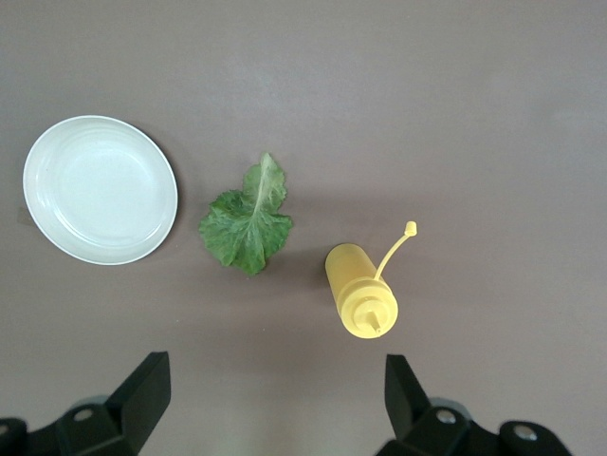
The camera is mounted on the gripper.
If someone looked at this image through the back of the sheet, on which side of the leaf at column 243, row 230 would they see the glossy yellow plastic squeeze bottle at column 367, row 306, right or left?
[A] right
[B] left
B

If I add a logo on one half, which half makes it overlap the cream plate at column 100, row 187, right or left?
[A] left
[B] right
A

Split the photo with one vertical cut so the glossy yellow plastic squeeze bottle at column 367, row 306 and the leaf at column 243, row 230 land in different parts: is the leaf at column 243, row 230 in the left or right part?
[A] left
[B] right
A

